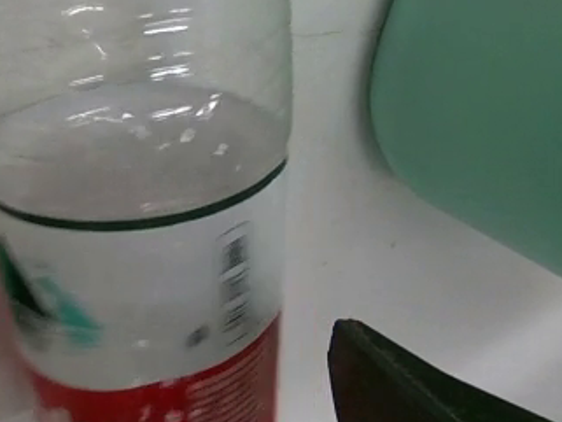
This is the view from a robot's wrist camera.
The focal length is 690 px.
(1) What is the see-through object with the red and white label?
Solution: It's a clear plastic bottle with a label around it.
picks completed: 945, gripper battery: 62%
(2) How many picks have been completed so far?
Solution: 945 picks have been completed.
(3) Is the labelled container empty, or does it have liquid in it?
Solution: It has liquid in it.
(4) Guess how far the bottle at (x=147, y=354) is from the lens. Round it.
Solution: 0.12 meters
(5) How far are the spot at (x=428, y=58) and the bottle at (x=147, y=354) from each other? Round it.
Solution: 0.12 meters
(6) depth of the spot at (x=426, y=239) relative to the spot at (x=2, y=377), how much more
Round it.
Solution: 0.11 meters
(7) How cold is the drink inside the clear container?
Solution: I can't tell its temperature from a photo.
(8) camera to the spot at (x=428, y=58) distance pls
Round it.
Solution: 0.20 meters
